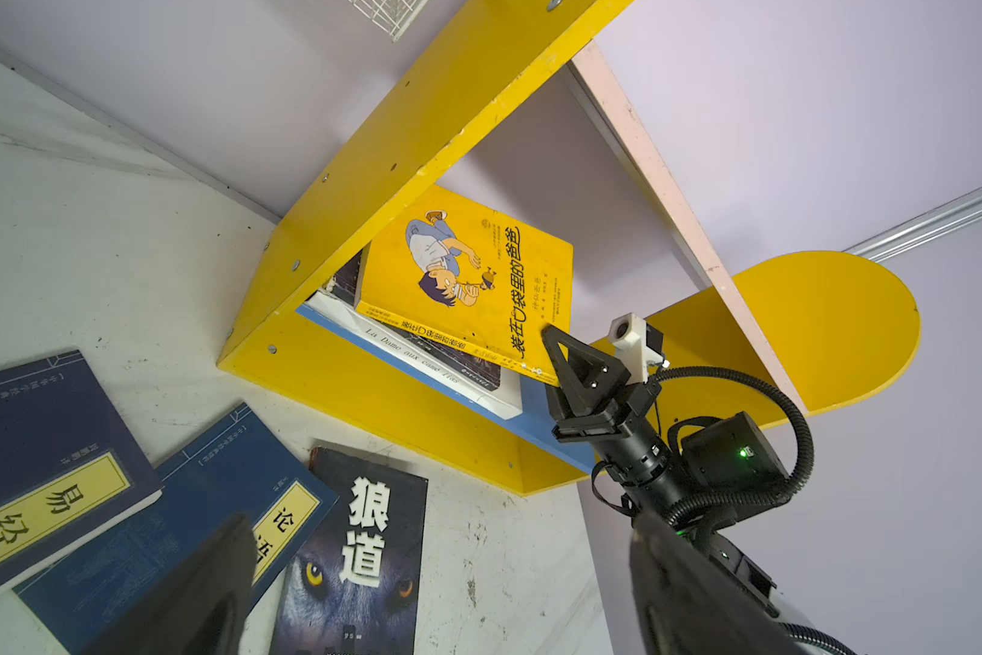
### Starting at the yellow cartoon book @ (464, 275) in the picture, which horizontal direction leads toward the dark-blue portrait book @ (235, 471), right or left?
left

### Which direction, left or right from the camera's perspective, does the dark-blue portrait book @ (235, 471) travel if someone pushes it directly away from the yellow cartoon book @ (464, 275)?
left

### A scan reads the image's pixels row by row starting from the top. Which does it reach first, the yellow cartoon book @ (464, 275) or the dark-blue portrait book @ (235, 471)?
the yellow cartoon book

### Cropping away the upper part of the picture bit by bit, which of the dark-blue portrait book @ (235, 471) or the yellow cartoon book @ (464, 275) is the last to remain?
the dark-blue portrait book

